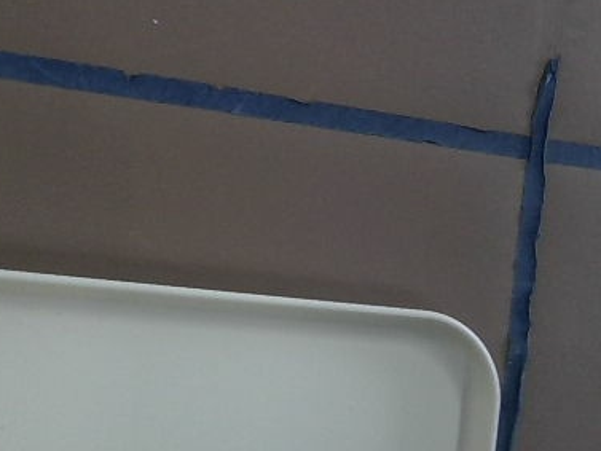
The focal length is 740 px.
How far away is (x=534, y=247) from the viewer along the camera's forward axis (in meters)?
0.31

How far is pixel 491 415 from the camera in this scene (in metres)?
0.29

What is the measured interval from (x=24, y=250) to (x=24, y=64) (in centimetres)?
6.7

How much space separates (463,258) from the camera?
11.81 inches

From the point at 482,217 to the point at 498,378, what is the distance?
65 mm

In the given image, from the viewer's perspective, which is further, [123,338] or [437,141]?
[437,141]

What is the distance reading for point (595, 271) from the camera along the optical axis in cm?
31.1

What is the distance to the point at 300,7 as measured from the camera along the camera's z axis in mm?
292

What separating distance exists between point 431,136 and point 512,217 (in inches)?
1.90

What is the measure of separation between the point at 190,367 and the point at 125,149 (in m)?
0.08

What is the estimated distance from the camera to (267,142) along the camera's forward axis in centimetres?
28.7

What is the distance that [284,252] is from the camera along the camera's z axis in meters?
0.29

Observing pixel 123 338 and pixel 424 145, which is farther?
pixel 424 145

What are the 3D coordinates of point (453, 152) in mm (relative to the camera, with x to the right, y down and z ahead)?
(63, -30, 301)

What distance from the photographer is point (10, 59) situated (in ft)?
0.89

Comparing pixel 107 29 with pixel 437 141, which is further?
pixel 437 141

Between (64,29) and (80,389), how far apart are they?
131 millimetres

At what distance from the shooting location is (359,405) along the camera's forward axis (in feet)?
0.94

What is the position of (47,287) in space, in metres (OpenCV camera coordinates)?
(-0.090, 0.022, 0.268)

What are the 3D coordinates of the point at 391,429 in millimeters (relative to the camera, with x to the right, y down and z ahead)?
(36, 80, 289)

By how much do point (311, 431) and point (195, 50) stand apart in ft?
0.50
